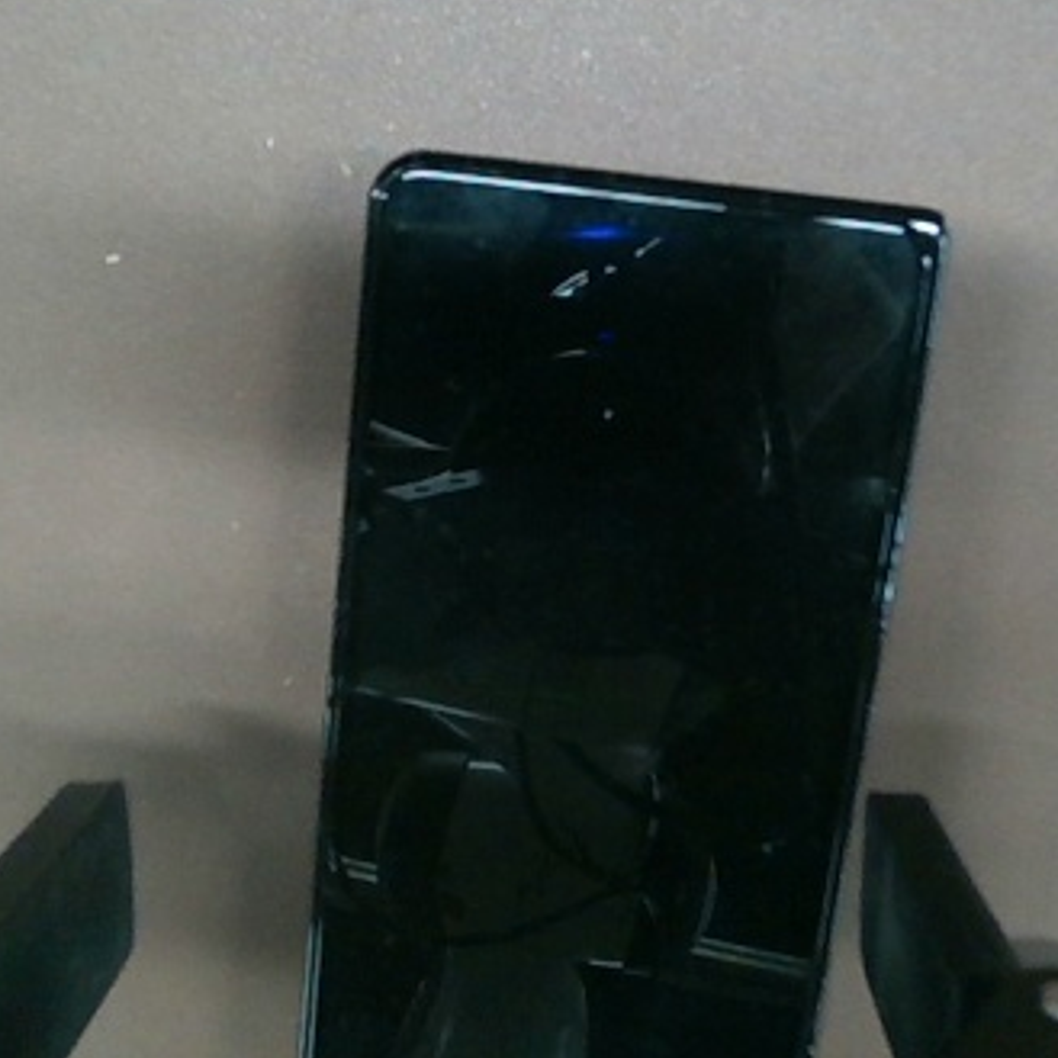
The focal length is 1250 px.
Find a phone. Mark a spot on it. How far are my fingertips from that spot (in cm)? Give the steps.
Where the fingertips would meet: at (508, 821), depth ~ 16.4 cm
Phone: at (635, 387), depth ~ 15.2 cm
Forward = object depth - fingertip depth = 15.2 - 16.4 = -1.2 cm
Right of the fingertips ~ 1.6 cm
Down from the fingertips ~ -5.7 cm
Straight-line distance = sqrt(forward**2 + right**2 + down**2) = sqrt((-1.2)**2 + 1.6**2 + (-5.7)**2) = 6.0 cm
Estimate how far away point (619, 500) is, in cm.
15.5
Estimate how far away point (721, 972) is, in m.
0.164
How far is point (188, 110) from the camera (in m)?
0.160
